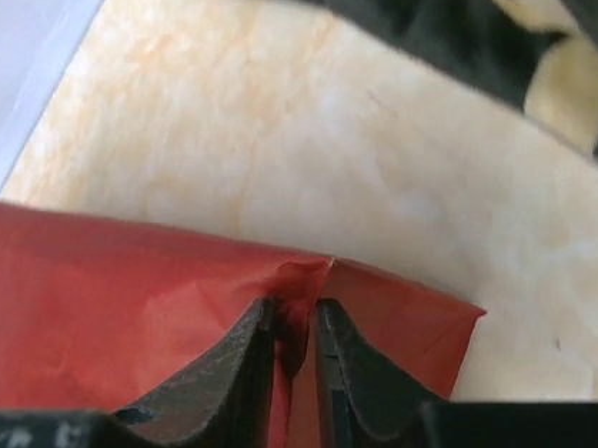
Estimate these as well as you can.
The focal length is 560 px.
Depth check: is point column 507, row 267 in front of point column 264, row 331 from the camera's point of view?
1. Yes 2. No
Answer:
2. No
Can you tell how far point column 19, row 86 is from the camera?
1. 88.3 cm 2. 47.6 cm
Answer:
2. 47.6 cm
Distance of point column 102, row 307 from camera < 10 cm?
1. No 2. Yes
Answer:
1. No
